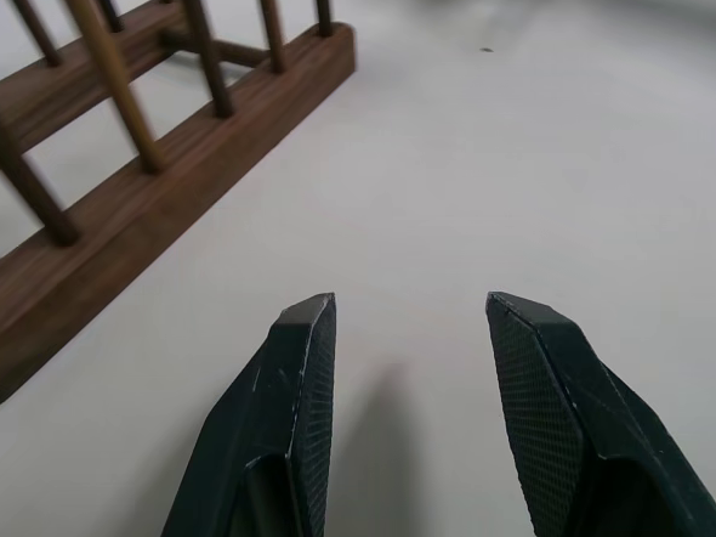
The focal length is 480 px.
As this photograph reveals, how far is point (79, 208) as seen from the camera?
0.153 metres

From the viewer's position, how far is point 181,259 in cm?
16.4

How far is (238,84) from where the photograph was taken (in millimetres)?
200

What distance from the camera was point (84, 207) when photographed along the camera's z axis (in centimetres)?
15.3

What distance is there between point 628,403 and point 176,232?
14.7 centimetres

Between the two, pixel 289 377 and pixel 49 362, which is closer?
pixel 289 377

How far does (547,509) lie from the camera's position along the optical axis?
0.233 feet

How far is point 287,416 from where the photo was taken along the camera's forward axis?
6.5 cm

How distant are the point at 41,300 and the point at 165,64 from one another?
16.2cm

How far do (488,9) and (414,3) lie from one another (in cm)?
4.3

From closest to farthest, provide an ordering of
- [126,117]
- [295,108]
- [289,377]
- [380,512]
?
1. [289,377]
2. [380,512]
3. [126,117]
4. [295,108]

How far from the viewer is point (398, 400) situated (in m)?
0.123

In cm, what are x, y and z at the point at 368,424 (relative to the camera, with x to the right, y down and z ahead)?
(0.3, 3.9, 12.0)

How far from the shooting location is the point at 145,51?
0.789 feet

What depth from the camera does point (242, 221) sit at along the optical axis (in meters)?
0.175

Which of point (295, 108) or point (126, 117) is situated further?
point (295, 108)

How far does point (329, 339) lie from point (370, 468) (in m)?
0.033

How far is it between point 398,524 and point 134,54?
241mm

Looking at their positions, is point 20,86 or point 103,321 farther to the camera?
point 20,86

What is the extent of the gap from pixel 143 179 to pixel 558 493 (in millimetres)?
152

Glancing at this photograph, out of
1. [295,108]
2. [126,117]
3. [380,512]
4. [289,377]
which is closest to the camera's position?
[289,377]

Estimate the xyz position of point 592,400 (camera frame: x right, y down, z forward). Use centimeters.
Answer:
(3.2, 1.8, 6.4)

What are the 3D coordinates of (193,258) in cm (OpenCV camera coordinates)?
(-5.6, -0.4, 16.4)
